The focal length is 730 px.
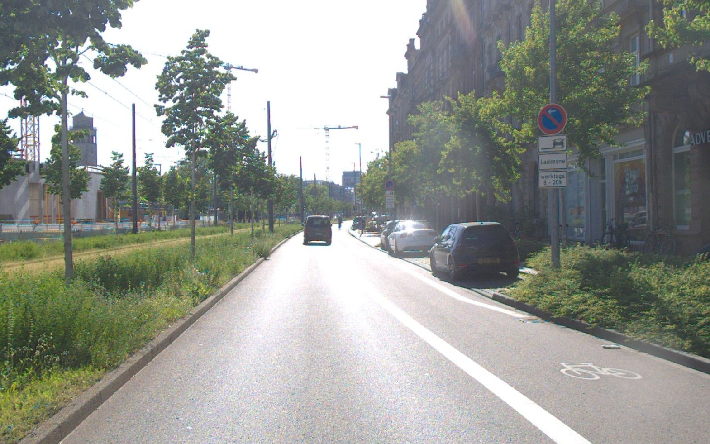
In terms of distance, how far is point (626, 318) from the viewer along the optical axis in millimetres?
10115

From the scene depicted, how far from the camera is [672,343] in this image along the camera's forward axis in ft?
29.1

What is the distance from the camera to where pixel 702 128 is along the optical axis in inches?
849

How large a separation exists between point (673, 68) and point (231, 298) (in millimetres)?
13440

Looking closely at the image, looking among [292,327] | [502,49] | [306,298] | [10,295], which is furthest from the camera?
[502,49]

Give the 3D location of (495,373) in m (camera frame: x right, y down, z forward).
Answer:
(1.45, 1.49, 7.62)

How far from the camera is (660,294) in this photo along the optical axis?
997cm

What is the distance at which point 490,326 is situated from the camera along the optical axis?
36.2 ft

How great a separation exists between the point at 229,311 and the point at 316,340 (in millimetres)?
2992

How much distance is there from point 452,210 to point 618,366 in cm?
5557

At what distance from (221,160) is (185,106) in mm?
9287

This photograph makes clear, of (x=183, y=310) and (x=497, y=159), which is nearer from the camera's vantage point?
(x=183, y=310)

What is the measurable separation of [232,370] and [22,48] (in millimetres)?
4540

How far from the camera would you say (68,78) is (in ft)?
29.6

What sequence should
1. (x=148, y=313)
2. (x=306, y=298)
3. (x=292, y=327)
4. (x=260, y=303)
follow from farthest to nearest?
(x=306, y=298), (x=260, y=303), (x=292, y=327), (x=148, y=313)

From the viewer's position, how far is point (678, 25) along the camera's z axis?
10670 millimetres

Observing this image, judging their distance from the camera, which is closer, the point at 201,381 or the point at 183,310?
the point at 201,381

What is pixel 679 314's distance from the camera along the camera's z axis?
9.34 metres

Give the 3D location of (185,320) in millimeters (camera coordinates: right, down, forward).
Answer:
(-2374, 1315, 10153)

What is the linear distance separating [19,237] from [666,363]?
31930 mm

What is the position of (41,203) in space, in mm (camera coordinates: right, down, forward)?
(-33216, -1841, 76416)

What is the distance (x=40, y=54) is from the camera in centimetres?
920

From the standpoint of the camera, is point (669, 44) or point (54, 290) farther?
point (669, 44)
